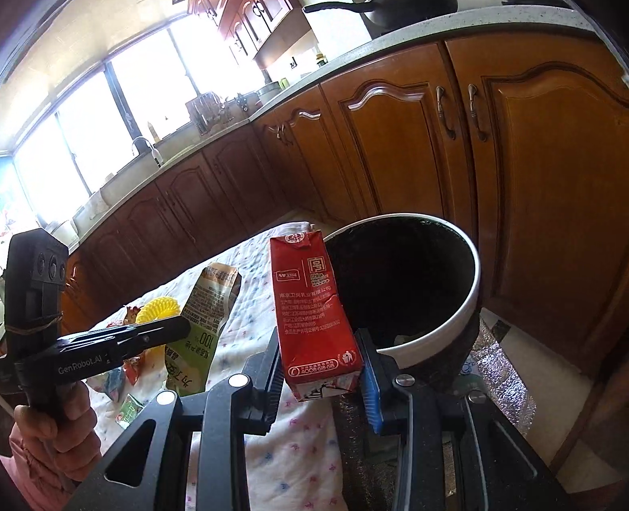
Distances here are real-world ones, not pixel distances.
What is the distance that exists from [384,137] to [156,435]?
69.1cm

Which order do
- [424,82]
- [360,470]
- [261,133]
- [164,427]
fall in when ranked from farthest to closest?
[261,133], [424,82], [360,470], [164,427]

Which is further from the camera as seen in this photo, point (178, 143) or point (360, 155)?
point (178, 143)

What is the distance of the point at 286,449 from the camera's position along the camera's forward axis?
147 millimetres

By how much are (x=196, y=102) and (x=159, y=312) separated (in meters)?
1.81

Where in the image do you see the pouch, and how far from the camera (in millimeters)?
(201,316), 166 millimeters

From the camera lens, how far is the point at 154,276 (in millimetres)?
1461

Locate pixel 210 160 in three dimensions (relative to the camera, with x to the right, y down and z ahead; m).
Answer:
(-0.651, -0.603, 1.373)

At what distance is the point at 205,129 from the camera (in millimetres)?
1572

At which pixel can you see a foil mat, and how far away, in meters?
[503, 376], 0.299 meters

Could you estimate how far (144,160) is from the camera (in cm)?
150.8

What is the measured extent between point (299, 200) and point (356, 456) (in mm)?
1385

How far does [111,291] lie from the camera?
133.3cm

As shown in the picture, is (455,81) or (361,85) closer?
(455,81)

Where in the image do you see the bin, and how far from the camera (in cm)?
(467, 312), 16.5 cm

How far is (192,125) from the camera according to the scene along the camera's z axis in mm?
1571

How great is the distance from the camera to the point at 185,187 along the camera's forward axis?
1.37 m

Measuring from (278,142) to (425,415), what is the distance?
4.451 feet

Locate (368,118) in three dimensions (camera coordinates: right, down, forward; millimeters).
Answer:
(143, -373, 586)

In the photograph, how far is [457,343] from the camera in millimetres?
172
